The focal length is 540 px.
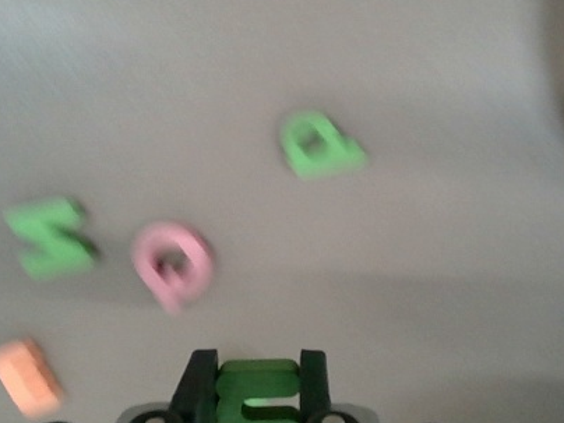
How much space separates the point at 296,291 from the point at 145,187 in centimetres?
8.6

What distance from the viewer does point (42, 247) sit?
25.9cm

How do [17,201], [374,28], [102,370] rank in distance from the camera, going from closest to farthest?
1. [374,28]
2. [17,201]
3. [102,370]

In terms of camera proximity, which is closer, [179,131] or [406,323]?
[179,131]

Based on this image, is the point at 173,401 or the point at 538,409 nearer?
the point at 173,401

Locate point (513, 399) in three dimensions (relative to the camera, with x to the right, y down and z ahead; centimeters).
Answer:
(11.8, 9.6, 27.5)

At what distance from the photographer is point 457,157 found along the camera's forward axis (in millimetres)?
246

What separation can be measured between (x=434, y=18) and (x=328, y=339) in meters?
0.16

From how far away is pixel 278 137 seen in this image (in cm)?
24.5

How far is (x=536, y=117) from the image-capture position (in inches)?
9.52

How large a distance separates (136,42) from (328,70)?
0.09m

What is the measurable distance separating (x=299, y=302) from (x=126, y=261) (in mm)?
85

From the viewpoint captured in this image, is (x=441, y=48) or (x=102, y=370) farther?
(x=102, y=370)

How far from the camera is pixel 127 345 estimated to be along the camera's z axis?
27.1cm

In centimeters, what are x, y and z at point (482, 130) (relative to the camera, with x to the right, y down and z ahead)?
(9.1, -3.7, 24.3)

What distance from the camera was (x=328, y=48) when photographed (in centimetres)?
23.6

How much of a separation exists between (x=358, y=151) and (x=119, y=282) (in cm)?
13.0

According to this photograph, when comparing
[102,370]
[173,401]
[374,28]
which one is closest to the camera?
[173,401]

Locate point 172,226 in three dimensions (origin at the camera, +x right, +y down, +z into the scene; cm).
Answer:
(-5.1, 0.7, 25.2)

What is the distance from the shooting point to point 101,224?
256 mm

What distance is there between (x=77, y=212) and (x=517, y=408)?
0.24 metres

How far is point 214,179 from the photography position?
250mm

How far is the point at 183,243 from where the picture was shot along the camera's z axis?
25.0 cm
